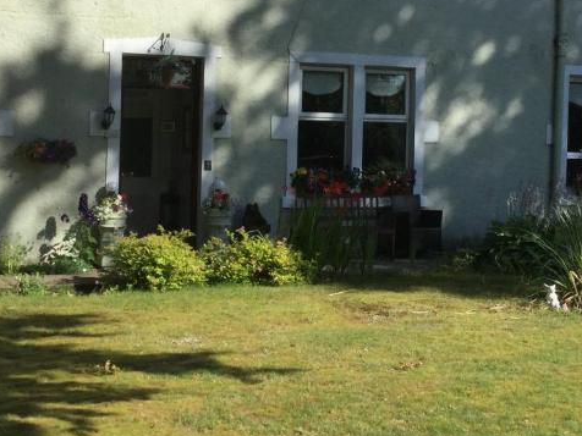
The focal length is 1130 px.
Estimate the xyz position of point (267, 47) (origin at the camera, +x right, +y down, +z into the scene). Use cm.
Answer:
(-27, -196, 1288)

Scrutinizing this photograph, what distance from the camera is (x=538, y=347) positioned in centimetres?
828

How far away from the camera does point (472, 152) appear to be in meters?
13.9

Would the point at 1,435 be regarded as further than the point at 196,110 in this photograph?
No

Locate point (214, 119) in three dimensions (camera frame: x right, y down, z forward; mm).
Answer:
(-844, -1100, 12574)

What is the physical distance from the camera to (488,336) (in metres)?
8.67

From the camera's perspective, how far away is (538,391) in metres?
6.93

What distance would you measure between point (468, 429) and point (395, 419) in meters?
0.42

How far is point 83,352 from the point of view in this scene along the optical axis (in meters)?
8.10

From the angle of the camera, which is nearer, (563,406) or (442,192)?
(563,406)

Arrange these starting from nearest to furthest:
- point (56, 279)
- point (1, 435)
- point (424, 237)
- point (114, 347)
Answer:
point (1, 435) → point (114, 347) → point (56, 279) → point (424, 237)

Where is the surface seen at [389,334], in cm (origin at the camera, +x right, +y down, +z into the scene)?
(75, 88, 872)

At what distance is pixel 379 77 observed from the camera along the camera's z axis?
1358cm

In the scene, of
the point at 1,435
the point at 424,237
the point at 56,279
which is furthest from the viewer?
the point at 424,237

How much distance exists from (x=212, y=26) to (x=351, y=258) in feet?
9.91

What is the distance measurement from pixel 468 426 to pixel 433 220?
7.45m

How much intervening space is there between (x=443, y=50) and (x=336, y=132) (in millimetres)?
1691

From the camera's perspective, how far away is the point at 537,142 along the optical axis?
14204 millimetres

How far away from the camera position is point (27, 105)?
11.9 m

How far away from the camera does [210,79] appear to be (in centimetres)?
1261

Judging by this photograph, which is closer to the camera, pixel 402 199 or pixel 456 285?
pixel 456 285

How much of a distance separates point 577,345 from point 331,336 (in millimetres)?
1824

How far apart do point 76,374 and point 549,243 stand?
5701 mm
